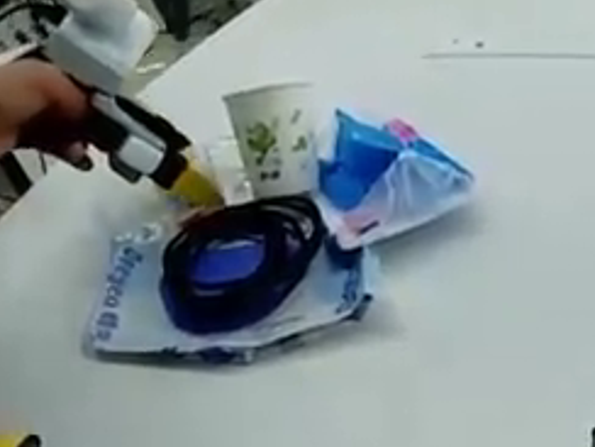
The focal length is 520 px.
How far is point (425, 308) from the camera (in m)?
0.290
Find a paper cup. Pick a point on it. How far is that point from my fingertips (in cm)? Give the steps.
Where the fingertips would meet: at (353, 431), depth ≈ 12.8 cm
Paper cup: at (271, 118), depth ≈ 35.4 cm
Ahead = object depth - fingertip depth = 35.4 - 12.8 = 22.6 cm
Right of the fingertips ≈ -3.8 cm
Down from the fingertips ≈ -12.6 cm
Straight-line distance = √(ahead² + right² + down²) = √(22.6² + (-3.8)² + (-12.6)²) = 26.2 cm
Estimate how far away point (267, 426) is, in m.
0.259
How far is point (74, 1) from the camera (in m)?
0.296
